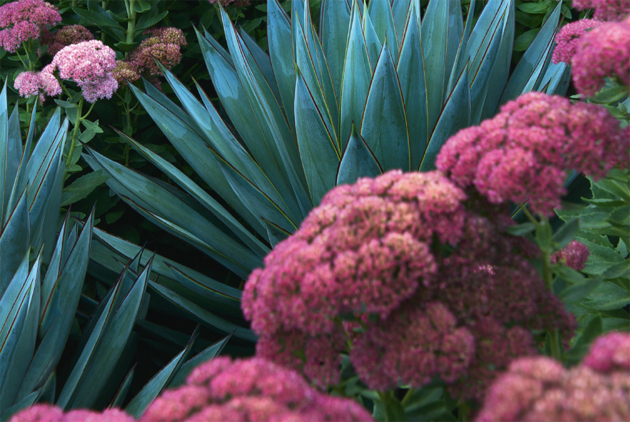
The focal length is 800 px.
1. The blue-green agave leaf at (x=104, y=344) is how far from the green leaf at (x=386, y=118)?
The direct distance between the green leaf at (x=386, y=118) and the blue-green agave leaf at (x=104, y=344) works out to 45.4 cm.
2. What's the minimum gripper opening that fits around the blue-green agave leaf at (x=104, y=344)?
The blue-green agave leaf at (x=104, y=344) is roughly 4.1 cm across.
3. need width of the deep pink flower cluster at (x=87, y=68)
The real-world width of the deep pink flower cluster at (x=87, y=68) is close to 10.1 cm.
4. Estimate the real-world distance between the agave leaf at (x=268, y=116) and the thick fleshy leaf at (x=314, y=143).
The distance from the agave leaf at (x=268, y=116) to the thick fleshy leaf at (x=314, y=143) is 10.1 cm.
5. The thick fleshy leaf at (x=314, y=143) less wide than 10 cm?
yes
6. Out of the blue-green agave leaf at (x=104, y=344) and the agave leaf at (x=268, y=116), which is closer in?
Comparing how far the blue-green agave leaf at (x=104, y=344) and the agave leaf at (x=268, y=116) are from the camera, the nearer is the blue-green agave leaf.
